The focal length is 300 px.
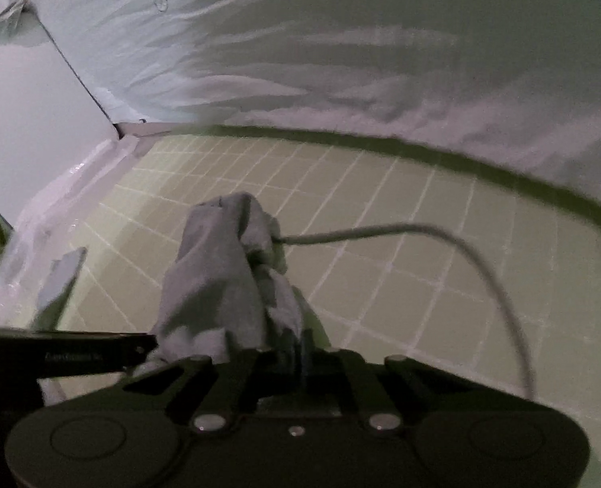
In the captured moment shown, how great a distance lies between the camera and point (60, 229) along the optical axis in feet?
1.340

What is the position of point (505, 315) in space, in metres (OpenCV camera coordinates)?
(0.114, 0.038, 0.134)

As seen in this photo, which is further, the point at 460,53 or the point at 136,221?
the point at 136,221

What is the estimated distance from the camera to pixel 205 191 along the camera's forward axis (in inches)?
11.38

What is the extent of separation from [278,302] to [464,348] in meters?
0.105

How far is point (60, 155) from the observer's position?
0.559 metres

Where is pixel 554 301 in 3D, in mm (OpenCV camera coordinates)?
(149, 31, 126)

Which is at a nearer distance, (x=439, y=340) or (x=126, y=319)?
(x=439, y=340)

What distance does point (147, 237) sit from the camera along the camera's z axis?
0.897 feet

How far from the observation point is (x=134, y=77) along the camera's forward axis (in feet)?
1.453

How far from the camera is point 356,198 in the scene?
0.218m

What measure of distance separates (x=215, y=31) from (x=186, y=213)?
0.234 metres

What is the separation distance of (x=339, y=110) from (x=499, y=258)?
0.226m

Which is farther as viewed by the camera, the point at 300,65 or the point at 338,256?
the point at 300,65

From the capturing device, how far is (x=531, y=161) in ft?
0.563

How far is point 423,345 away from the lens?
140 millimetres

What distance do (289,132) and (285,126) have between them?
1.6cm

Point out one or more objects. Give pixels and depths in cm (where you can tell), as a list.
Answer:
- grey cable [454, 241]
- white wall panel [33, 137]
- mat [414, 233]: 18.5 cm
